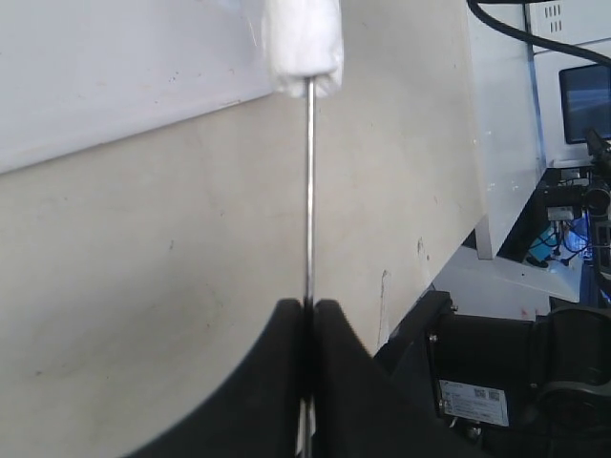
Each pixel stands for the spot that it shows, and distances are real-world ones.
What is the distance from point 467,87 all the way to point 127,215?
678 mm

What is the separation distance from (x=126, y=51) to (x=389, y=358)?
0.331 meters

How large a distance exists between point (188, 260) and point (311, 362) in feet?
0.501

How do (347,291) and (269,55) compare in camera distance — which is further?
(347,291)

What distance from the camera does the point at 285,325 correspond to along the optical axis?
0.324 feet

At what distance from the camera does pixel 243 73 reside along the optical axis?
28.5 cm

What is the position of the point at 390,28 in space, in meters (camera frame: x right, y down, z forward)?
(0.092, -0.191, 0.502)

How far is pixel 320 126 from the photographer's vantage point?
36.2 centimetres

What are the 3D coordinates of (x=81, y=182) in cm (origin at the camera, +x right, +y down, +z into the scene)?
(-9.2, -1.0, 19.6)

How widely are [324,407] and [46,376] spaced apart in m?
0.145

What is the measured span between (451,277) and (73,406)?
5.240 feet

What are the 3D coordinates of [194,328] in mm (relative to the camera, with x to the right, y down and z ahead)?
(-56, 62, 241)

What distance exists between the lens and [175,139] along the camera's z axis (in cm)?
23.9

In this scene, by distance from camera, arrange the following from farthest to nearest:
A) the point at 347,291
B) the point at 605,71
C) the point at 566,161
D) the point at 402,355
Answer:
the point at 566,161
the point at 605,71
the point at 402,355
the point at 347,291

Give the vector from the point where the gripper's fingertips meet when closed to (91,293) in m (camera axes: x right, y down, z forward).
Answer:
(-0.090, 0.003, 0.076)

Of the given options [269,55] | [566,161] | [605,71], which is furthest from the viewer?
[566,161]

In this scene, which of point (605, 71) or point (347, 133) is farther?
point (605, 71)

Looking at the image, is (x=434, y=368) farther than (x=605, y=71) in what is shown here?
No

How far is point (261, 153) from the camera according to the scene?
0.979 ft

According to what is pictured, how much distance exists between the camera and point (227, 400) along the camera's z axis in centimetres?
7.2

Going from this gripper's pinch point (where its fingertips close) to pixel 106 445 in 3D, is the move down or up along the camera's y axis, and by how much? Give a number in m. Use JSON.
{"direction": "down", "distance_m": 0.066}

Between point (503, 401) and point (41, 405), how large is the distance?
39.5cm

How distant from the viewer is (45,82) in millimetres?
184

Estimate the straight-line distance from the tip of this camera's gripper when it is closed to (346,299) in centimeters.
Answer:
26.4

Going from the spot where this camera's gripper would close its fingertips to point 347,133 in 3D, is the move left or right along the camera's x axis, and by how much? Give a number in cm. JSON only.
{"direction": "right", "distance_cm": 3.5}

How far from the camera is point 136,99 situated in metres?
0.219

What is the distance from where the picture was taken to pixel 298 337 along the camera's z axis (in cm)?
9.5
